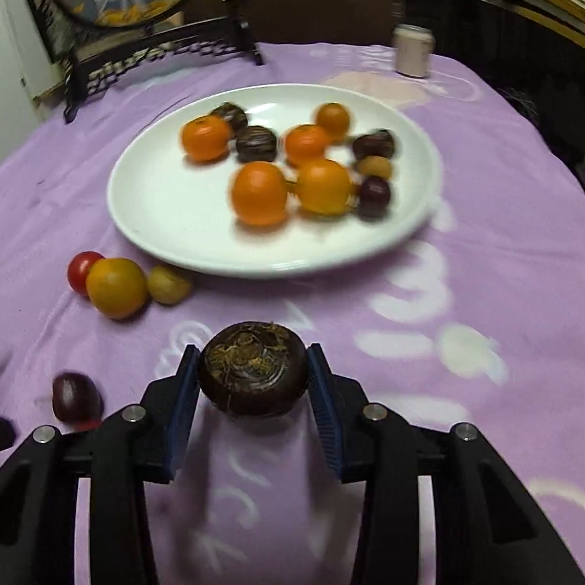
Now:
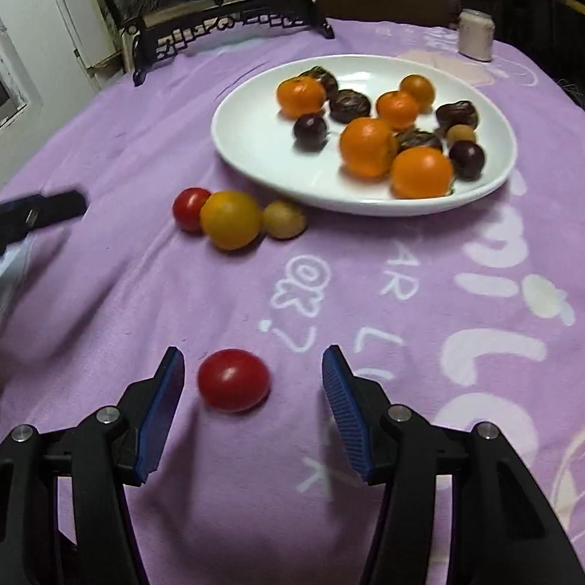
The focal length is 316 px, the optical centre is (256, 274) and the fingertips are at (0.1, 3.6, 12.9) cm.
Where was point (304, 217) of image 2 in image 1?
[189, 282]
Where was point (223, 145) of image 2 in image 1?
[115, 203]
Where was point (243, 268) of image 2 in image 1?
[131, 337]
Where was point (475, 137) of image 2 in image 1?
[390, 170]
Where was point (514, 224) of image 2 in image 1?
[434, 265]
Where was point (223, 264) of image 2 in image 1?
[112, 333]
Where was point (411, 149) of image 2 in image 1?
[308, 194]
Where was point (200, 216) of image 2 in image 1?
[86, 286]
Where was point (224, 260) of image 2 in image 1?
[114, 328]
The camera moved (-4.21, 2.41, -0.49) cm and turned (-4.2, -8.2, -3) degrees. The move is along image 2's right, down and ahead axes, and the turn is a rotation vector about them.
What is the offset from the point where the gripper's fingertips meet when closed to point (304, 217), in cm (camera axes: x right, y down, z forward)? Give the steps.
Same point in image 1: (189, 282)
Lens distortion: small
Corrected for the turn = (189, 282) rotated by (4.2, 8.2, 3) degrees = (235, 257)
Shift in x = 235 - 304 = -69 px
Pixels from centre = 235 - 256 = -21 px
Depth = (focal length * move right - pixels from centre * move ahead) / shift = (316 * (-4.21) - (-21) * (-0.49)) / (-69) = (-1330.36 - 10.29) / (-69) = -1340.65 / (-69) = 19.4 cm
Right of the camera = (x - centre x) * depth / focal length = (304 - 256) * 19.4 / 316 = 2.9 cm
Down from the camera = (y - centre y) * depth / focal length = (217 - 274) * 19.4 / 316 = -3.5 cm
From the fingertips = (right, down, depth) - fingertips = (2.9, -3.5, 19.4) - (0.1, 3.6, 12.9) = (2.8, -7.1, 6.5) cm
Would the fingertips close on that exact spot? no
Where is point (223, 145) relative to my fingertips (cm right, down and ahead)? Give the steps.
Same point in image 1: (115, 203)
Lens distortion: too large to triangulate
Estimated depth ~ 21.8 cm
Right of the camera ~ -2.4 cm
Down from the camera ~ -9.5 cm
From the fingertips = (right, down, depth) - fingertips = (-2.4, -9.5, 21.8) - (0.1, 3.6, 12.9) = (-2.5, -13.1, 8.9) cm
Would the fingertips close on that exact spot? no
